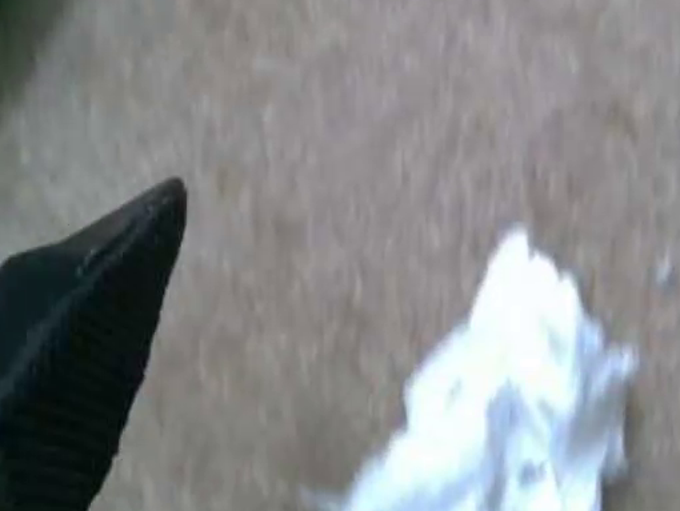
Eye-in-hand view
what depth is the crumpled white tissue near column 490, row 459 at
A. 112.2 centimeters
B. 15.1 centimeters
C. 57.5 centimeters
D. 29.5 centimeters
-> B. 15.1 centimeters
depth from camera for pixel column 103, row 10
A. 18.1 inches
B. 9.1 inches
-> B. 9.1 inches
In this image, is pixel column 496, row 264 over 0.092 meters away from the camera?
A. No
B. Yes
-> B. Yes
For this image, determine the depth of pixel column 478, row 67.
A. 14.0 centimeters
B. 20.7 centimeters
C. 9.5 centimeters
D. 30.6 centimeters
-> B. 20.7 centimeters
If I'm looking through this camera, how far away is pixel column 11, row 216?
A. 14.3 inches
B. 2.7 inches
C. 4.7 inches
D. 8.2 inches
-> D. 8.2 inches
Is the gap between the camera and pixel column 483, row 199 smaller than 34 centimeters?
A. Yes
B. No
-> A. Yes
